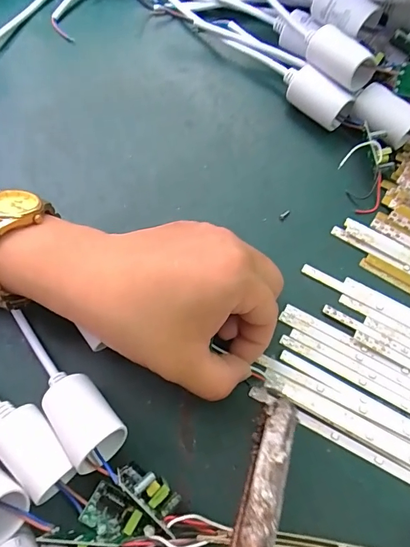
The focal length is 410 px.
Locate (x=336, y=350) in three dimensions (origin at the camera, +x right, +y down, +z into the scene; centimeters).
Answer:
(7.7, 4.5, 24.3)

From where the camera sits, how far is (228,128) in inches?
12.10

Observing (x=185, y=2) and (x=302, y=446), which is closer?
(x=302, y=446)

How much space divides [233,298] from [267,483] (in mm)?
78

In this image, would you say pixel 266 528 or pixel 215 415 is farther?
pixel 215 415

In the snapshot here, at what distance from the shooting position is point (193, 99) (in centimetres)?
31.5

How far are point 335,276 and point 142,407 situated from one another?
0.466 feet

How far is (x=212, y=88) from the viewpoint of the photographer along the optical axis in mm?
322

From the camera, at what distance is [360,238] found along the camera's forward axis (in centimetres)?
26.6

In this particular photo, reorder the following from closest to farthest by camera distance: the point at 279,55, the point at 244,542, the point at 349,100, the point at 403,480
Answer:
1. the point at 244,542
2. the point at 403,480
3. the point at 349,100
4. the point at 279,55

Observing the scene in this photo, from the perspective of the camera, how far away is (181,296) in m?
0.184

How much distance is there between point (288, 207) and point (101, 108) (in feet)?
0.545

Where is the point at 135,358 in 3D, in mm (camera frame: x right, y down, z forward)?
(-33, 41, 200)

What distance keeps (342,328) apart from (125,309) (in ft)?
0.442

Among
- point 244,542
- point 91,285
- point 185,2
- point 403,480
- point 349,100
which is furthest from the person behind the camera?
point 185,2

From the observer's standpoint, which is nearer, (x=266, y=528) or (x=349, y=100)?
(x=266, y=528)

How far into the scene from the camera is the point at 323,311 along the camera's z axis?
0.823 feet

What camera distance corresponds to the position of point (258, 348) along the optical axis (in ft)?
0.753

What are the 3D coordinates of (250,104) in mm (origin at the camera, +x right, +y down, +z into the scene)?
(34, -128, 314)

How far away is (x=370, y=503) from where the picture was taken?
0.214m

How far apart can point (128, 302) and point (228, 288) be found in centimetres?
4.5

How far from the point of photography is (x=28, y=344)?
24.8 cm

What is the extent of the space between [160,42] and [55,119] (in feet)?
0.355
